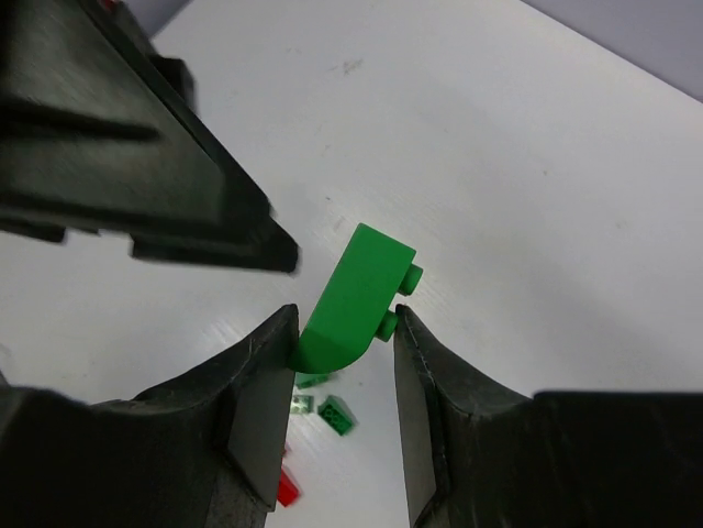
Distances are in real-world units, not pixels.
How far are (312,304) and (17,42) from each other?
343 millimetres

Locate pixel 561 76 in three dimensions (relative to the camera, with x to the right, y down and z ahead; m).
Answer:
(0.207, -0.190, 0.439)

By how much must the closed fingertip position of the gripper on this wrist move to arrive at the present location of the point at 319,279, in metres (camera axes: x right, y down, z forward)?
(-0.036, 0.000, 0.285)

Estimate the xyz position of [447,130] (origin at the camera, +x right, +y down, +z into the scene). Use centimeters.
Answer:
(9.1, -13.7, 44.9)

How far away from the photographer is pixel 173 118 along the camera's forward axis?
10.4cm

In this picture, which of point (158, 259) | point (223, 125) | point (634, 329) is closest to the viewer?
point (158, 259)

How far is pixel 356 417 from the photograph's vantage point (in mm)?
396

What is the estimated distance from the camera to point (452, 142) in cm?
44.4

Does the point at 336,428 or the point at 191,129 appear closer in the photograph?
the point at 191,129

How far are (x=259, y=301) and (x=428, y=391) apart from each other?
0.381 meters

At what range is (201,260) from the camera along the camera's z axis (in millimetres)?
196

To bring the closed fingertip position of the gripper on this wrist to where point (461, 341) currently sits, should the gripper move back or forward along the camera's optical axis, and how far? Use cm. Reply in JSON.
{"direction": "forward", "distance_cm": 24.5}

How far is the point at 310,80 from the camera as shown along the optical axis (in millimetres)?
496

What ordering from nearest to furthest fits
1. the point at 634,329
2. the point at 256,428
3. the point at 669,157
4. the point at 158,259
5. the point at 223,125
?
the point at 256,428, the point at 158,259, the point at 634,329, the point at 669,157, the point at 223,125

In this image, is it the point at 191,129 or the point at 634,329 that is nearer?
the point at 191,129

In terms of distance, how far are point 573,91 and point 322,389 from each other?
387mm

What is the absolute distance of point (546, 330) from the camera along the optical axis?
15.09 inches

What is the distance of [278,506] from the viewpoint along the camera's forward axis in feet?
1.276

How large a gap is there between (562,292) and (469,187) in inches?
5.19

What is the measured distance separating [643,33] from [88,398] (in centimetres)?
66.1

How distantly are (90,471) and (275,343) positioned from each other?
0.070 m

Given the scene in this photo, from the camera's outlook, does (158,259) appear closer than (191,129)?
No

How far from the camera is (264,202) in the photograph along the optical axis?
108 millimetres

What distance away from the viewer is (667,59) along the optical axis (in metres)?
0.404

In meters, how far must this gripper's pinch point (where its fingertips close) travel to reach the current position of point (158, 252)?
0.100

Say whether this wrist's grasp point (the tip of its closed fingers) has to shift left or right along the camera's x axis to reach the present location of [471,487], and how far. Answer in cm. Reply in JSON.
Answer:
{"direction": "right", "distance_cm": 1.9}

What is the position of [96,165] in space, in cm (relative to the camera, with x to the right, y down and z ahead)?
(-6.3, -2.3, 10.1)
